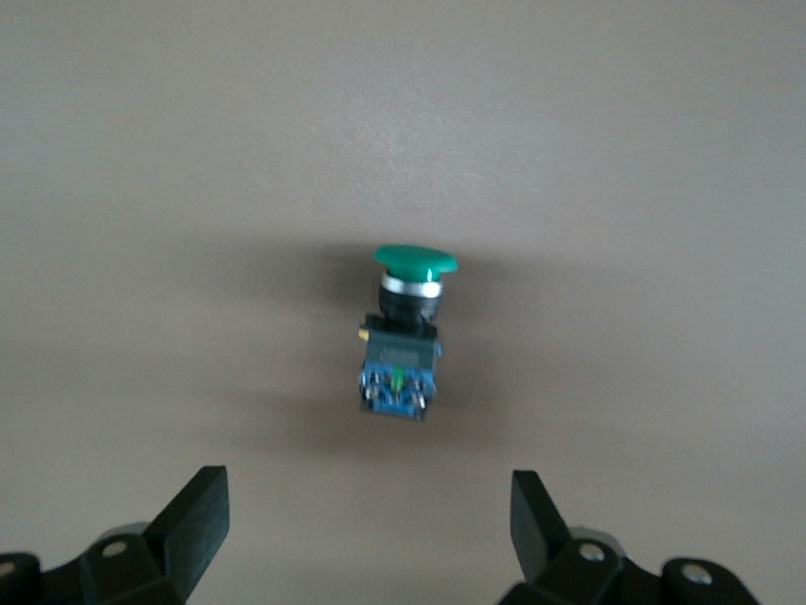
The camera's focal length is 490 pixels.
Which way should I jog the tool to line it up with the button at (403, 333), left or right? Looks like right.
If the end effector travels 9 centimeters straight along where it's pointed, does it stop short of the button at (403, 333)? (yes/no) No
